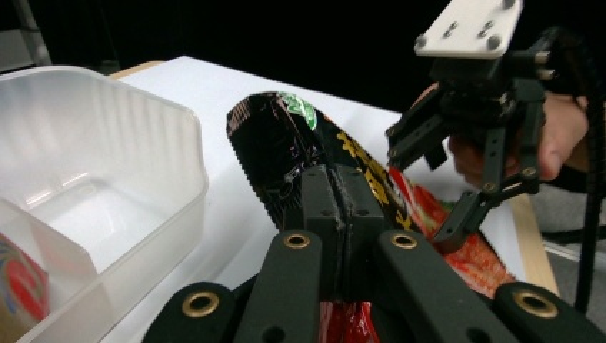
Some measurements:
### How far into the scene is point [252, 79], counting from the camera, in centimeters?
47.9 centimeters

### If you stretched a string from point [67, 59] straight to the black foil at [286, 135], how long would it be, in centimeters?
223.8 centimeters

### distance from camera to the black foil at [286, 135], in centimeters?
13.9 centimeters

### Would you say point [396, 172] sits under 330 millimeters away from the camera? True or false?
True

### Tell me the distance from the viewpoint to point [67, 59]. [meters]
1.794 meters

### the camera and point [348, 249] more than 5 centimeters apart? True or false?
True

